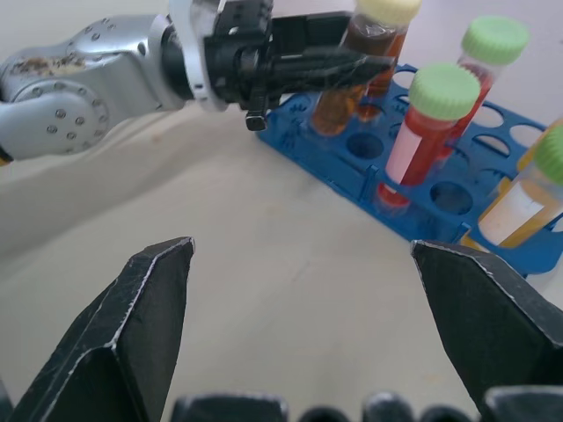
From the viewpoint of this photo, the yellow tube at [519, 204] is 18.9 cm away.
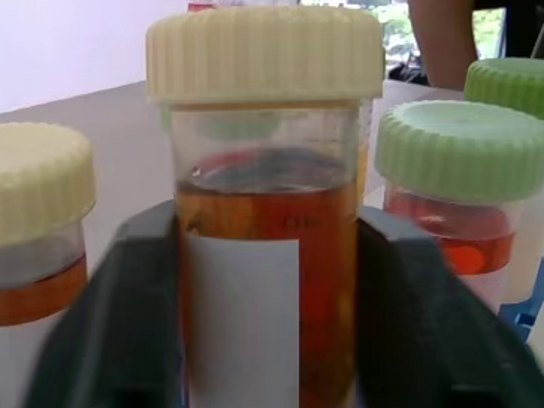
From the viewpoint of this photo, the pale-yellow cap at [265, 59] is 7.6 cm away.
